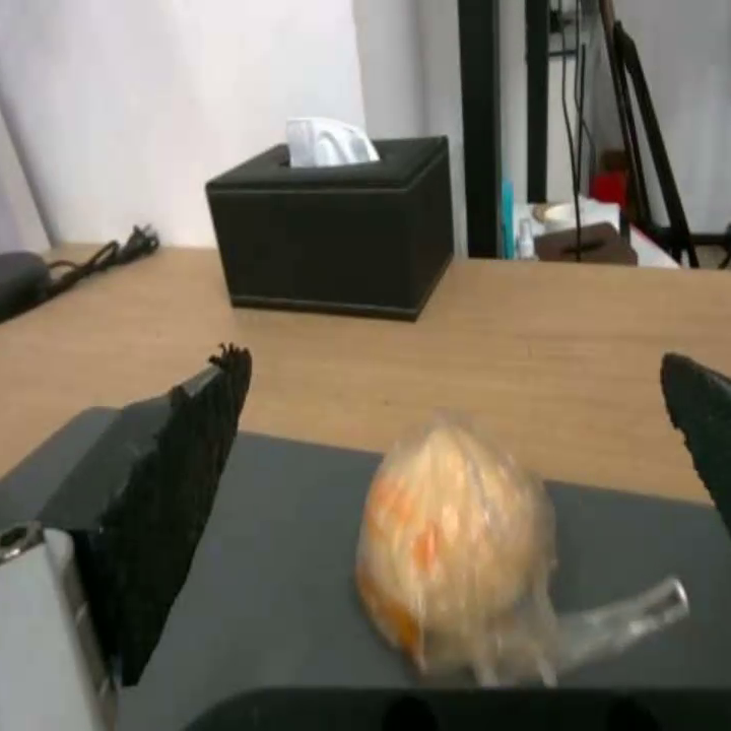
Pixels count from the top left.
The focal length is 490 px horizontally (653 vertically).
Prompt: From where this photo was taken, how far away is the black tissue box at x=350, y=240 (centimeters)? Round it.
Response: 41 cm

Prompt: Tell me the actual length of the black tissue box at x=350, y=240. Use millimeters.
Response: 221 mm

